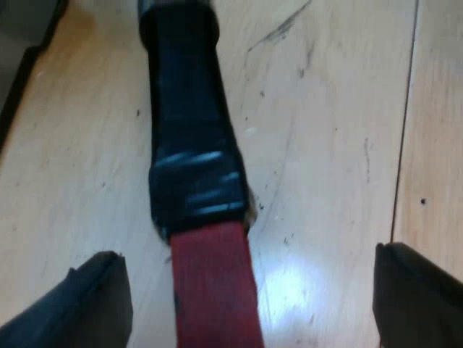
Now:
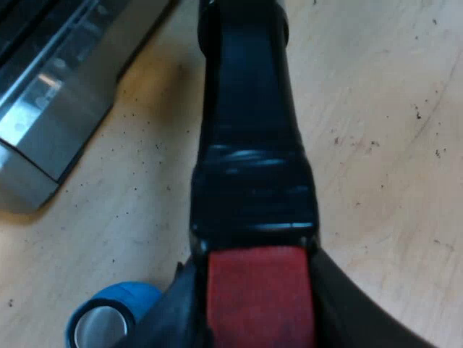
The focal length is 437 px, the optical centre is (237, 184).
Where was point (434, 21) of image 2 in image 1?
[262, 92]
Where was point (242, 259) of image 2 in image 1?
moved
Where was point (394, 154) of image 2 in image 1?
hidden
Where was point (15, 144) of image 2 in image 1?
out of view
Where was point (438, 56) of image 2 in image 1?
[272, 131]
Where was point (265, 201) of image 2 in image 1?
moved
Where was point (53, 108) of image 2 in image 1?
out of view
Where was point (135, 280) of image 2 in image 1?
out of view
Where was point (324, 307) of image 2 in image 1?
on the gripper
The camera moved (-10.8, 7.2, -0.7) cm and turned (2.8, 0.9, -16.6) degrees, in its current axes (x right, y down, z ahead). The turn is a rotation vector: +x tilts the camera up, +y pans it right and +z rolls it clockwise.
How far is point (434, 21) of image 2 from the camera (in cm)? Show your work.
Same point in image 1: (262, 92)
Lens distortion: small
Corrected for the turn = (262, 92) rotated by (-2.8, -0.9, 16.6) degrees = (277, 124)
Disparity in x = 277 − 434 = -157 px
Pixels from centre = 277 − 237 = 40 px
Depth = (focal length × move right − pixels from centre × move ahead) / disparity = (437 × (-10.8) − 40 × (-0.7)) / (-157) = (-4719.6 − (-28)) / (-157) = -4691.6 / (-157) = 29.9 cm
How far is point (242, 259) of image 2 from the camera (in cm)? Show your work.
Same point in image 1: it moved, so can't triangulate
Depth by eye ≈ 8.7 cm
